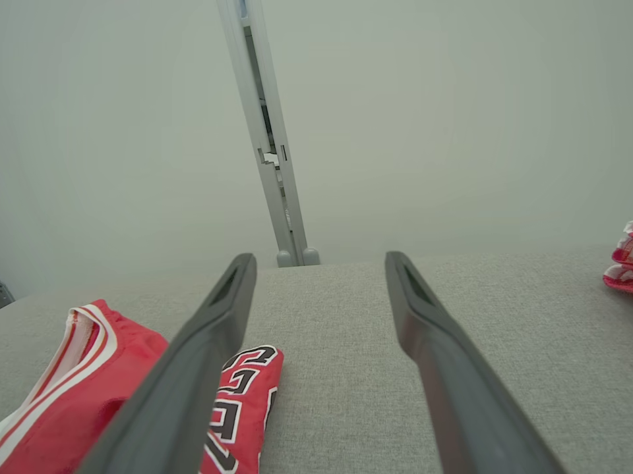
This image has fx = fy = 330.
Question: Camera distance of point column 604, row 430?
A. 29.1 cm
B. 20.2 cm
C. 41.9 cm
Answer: B

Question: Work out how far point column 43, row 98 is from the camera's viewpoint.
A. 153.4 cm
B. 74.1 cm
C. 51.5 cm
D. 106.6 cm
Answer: B

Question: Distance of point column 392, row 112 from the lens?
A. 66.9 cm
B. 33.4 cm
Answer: A

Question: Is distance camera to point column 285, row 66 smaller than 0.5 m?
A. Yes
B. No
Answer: B

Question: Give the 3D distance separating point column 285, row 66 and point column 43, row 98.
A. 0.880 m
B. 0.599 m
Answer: B

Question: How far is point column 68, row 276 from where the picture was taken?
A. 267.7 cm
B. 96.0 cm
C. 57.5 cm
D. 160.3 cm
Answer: B

